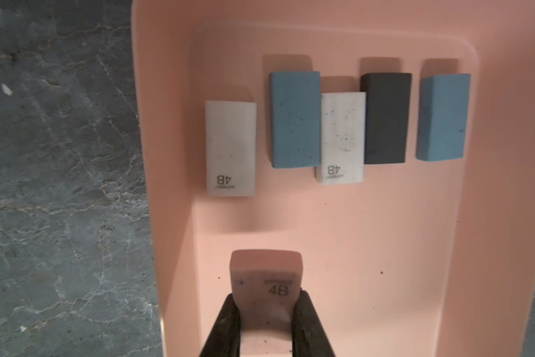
> The pink eraser at (267, 273): how long? Use m.
0.04
> check: width of the pink eraser at (267, 273) < 0.01 m?
no
> From the camera's point of view, is the pink eraser at (267, 273) or the blue eraser at (295, 86) farther away?
blue eraser
> Does a 0.04 m opening suffice to grasp the blue eraser at (295, 86) across its width?
yes
> the small white eraser at (229, 117) broader than 0.057 m
no
